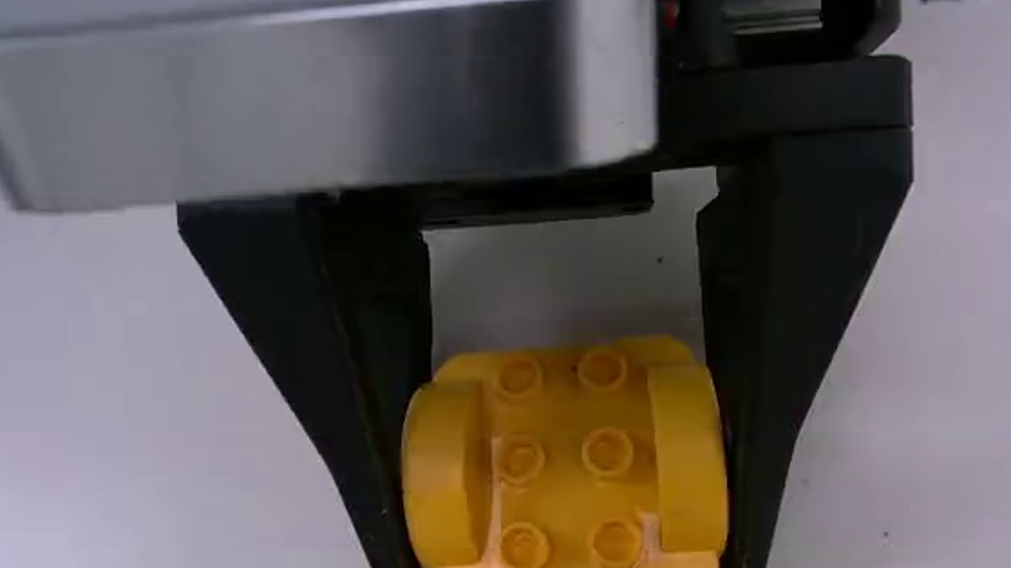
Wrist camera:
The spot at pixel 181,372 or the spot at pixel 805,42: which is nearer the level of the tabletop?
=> the spot at pixel 181,372
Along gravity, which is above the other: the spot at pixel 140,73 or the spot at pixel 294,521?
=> the spot at pixel 140,73
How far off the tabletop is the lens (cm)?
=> approximately 14.3 cm
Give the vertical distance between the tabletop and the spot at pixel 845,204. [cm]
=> approximately 6.5 cm
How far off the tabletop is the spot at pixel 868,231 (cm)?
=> approximately 6.2 cm
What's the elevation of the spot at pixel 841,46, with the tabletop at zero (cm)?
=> approximately 7.3 cm
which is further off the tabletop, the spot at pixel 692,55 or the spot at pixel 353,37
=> the spot at pixel 353,37
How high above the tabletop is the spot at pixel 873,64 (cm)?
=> approximately 7.8 cm
